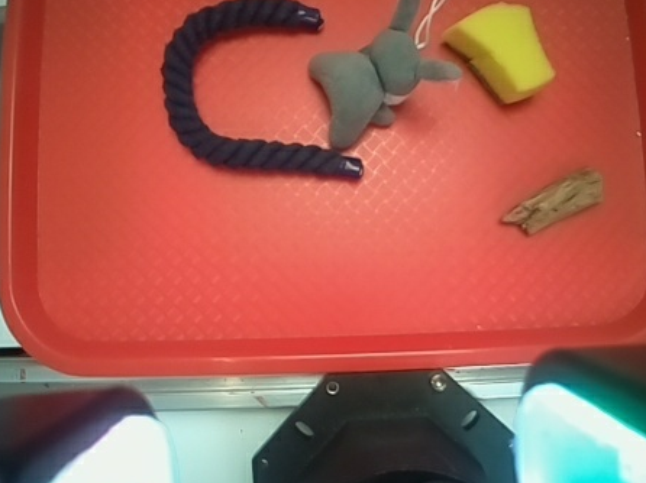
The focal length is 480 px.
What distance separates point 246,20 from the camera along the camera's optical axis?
288mm

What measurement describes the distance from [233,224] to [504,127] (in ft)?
0.58

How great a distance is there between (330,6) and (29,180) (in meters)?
0.22

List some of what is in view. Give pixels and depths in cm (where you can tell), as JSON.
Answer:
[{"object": "grey plush mouse", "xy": [370, 78], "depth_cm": 25.9}, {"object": "yellow sponge", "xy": [500, 52], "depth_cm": 26.4}, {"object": "chip", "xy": [554, 203], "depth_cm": 27.0}, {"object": "curved navy rope", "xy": [180, 91]}]

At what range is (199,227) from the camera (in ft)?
0.96

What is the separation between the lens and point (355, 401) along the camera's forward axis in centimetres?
26.5

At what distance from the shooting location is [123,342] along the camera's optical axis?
0.949 feet

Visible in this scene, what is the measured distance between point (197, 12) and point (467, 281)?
0.23 metres

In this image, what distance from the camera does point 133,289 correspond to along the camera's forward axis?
0.29 m

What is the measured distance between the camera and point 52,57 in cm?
30.5

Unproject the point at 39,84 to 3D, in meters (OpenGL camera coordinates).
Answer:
(-0.180, 0.100, -0.303)

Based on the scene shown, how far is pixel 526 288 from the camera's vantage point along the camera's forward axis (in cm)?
28.3

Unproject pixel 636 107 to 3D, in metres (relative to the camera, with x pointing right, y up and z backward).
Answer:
(0.201, 0.087, -0.289)

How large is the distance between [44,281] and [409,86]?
0.25 m

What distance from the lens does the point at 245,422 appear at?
11.26 inches
